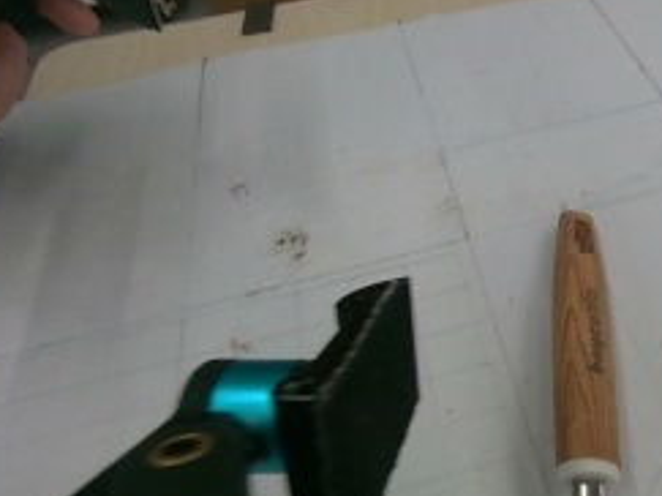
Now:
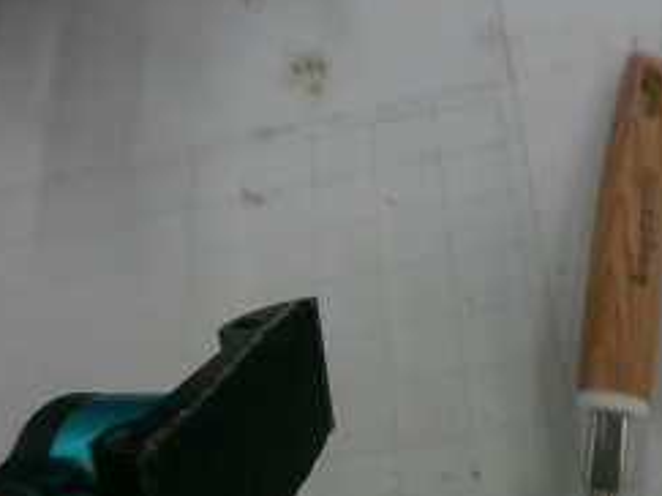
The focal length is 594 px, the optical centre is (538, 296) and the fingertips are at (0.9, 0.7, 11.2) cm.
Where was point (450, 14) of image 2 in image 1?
[412, 195]
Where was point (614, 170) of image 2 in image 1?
[562, 292]
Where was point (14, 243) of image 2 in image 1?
out of view
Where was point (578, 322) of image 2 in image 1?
[550, 413]
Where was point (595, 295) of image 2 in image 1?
[561, 386]
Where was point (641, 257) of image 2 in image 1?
[595, 352]
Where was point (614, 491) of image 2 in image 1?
out of view
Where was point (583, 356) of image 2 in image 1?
[559, 434]
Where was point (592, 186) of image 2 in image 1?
[545, 309]
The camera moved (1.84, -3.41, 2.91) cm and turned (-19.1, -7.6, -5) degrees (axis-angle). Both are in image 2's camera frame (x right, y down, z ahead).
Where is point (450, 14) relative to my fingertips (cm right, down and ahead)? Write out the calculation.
Same point in image 1: (412, 195)
Lens distortion: small
Without the rotation = (412, 195) rotated by (19.1, 7.6, 5) degrees = (502, -34)
Shift in x = 502 − 450 = 52 px
Pixels from centre = 502 − 538 = -36 px
Depth = (focal length × move right − pixels from centre × move ahead) ÷ shift = (594 × 1.84 − (-36) × 2.91) ÷ 52 = (1092.96 − (-104.76)) ÷ 52 = 1197.72 ÷ 52 = 23.0 cm
Right of the camera = (x − centre x) × depth ÷ focal length = (450 − 538) × 23.0 ÷ 594 = -3.4 cm
Down from the camera = (y − centre y) × depth ÷ focal length = (14 − 296) × 23.0 ÷ 594 = -10.9 cm
From the fingertips = (right, down, depth) − fingertips = (-3.4, -10.9, 23.0) − (0.9, 0.7, 11.2) = (-4.3, -11.6, 11.8) cm
Between the fingers? no
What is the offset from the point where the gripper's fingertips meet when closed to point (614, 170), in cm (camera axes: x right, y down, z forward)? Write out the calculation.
Same point in image 1: (562, 292)
Lens distortion: small
Without the rotation = (562, 292) rotated by (19.1, 7.6, 5) degrees = (656, 90)
Shift in y = 90 − 170 = -80 px
Pixels from centre = 90 − 296 = -206 px
Depth = (focal length × move down − pixels from centre × move ahead) ÷ shift = (594 × (-3.41) − (-206) × 2.91) ÷ (-80) = (-2025.54 − (-599.46)) ÷ (-80) = -1426.08 ÷ (-80) = 17.8 cm
Right of the camera = (x − centre x) × depth ÷ focal length = (614 − 538) × 17.8 ÷ 594 = 2.3 cm
Down from the camera = (y − centre y) × depth ÷ focal length = (170 − 296) × 17.8 ÷ 594 = -3.8 cm
From the fingertips = (right, down, depth) − fingertips = (2.3, -3.8, 17.8) − (0.9, 0.7, 11.2) = (1.4, -4.5, 6.6) cm
Between the fingers? no
